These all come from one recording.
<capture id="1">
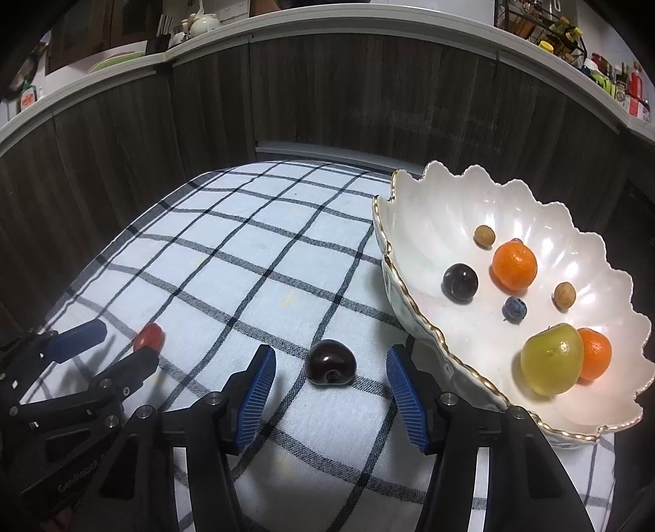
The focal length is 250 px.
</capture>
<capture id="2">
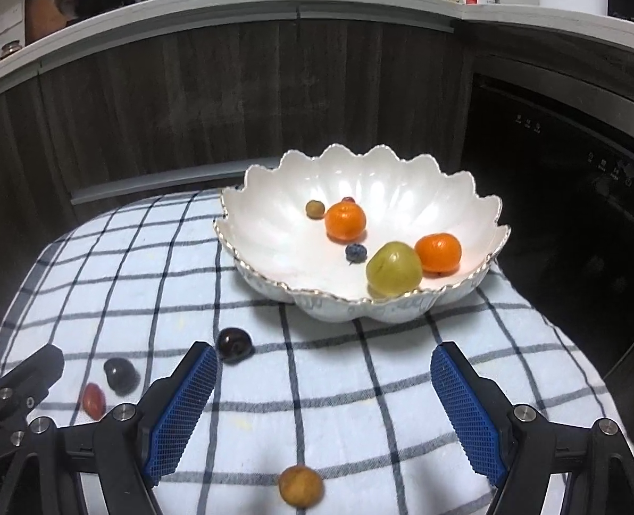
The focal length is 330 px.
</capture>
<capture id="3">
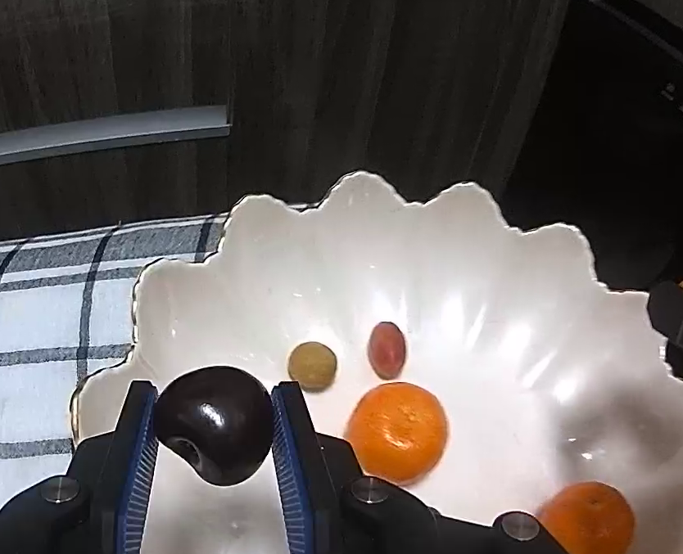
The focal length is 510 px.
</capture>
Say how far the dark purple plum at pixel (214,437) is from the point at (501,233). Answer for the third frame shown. Around 21.1 cm, point to point.
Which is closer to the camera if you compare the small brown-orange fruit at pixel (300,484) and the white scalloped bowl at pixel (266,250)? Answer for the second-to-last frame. The small brown-orange fruit is nearer.
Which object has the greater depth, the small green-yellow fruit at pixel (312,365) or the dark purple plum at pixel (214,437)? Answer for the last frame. The small green-yellow fruit is deeper.
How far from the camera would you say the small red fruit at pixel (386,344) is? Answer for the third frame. It's roughly 25.3 cm from the lens.
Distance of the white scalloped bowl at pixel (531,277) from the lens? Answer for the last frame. Roughly 26.9 cm.
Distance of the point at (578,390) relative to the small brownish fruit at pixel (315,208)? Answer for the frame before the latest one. About 34.0 cm.
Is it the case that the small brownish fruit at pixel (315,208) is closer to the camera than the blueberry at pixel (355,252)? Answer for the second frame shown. No
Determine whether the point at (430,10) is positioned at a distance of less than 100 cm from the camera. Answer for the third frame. Yes
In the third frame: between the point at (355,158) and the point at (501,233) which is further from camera The point at (355,158) sits farther back.
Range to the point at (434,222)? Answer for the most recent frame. I'd estimate 27.3 cm.
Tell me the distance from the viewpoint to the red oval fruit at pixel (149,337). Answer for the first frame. That's 13.8 cm.
